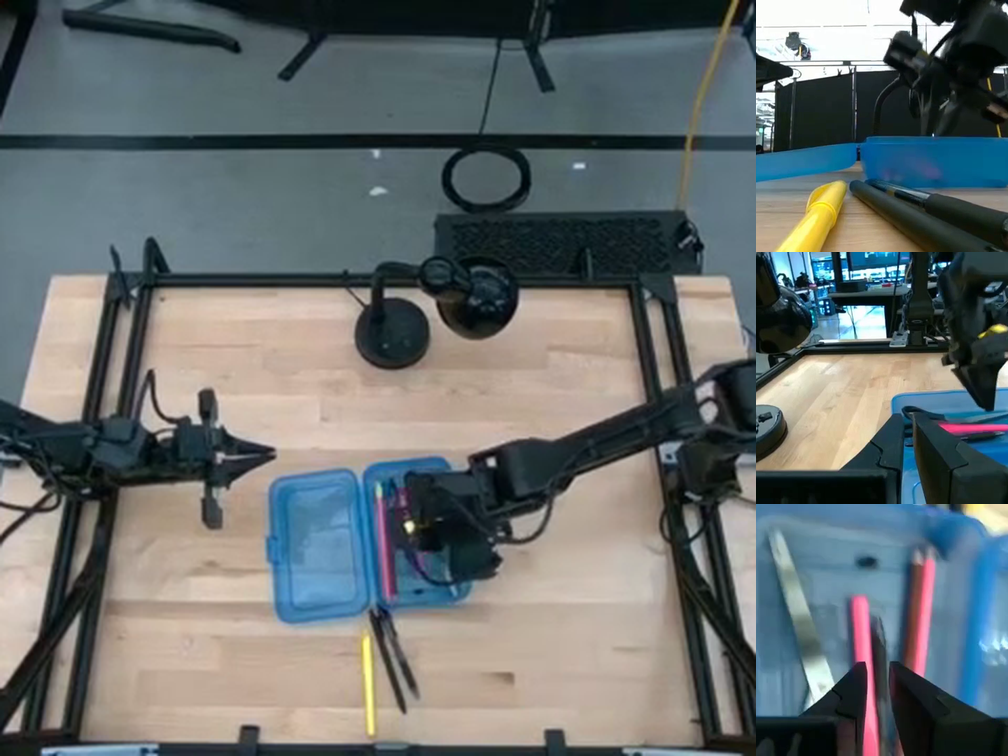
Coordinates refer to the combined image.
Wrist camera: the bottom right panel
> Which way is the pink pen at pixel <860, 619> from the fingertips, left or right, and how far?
Maybe 0.008 m to the left.
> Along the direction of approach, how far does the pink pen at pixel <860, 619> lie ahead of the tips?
Still 0.033 m.
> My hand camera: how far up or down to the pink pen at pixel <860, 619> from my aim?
Roughly 0.014 m up.
